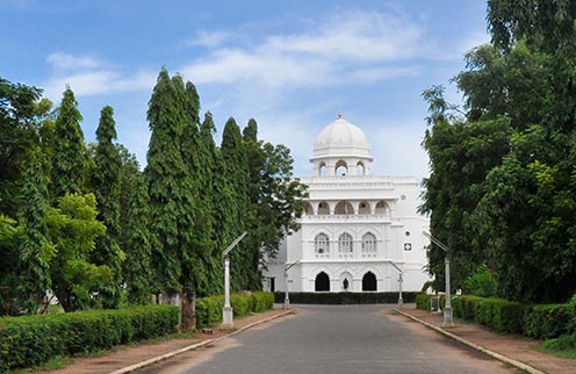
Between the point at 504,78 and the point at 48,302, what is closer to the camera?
the point at 48,302

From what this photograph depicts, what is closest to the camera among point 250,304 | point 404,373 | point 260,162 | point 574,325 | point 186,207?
point 404,373

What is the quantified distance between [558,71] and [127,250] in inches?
663

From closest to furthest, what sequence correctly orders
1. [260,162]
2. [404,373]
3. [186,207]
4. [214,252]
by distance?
[404,373] → [186,207] → [214,252] → [260,162]

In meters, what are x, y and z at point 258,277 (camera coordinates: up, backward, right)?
(-7.26, -73.37, -2.41)

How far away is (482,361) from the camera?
74.2 ft

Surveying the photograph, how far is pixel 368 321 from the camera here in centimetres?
4917

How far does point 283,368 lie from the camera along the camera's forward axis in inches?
774

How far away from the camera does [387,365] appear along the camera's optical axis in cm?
2075

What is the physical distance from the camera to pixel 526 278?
3132 cm

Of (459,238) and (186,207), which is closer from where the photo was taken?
(186,207)

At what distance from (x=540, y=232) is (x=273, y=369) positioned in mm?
12042

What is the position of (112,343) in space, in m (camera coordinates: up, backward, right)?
(-4.40, -25.41, -4.96)

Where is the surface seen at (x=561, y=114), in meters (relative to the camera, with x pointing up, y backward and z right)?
(2.25, -28.87, 8.48)

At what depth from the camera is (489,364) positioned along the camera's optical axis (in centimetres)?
2188

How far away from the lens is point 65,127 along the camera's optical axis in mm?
28914

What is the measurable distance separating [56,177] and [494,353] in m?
14.8

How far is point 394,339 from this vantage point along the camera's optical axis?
104 ft

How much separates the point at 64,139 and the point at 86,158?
3017 millimetres

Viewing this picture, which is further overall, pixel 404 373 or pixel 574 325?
pixel 574 325

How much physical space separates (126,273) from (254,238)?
35791 mm

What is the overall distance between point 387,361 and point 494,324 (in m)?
15.7

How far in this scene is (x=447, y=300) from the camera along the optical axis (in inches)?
1732
